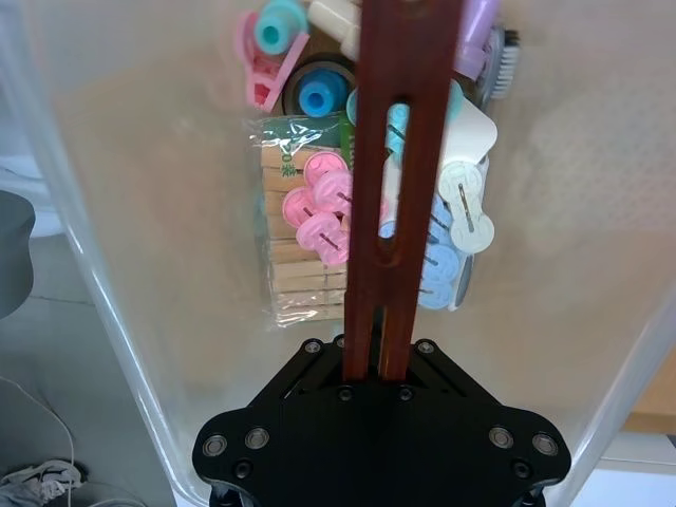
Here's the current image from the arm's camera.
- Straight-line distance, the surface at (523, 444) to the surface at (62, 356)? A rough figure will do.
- About 1319 millimeters, straight-line.
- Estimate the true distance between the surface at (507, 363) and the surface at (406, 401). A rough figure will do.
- Roughly 282 millimeters in a straight line.
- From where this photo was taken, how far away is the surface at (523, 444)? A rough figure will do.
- 107 millimeters or so.
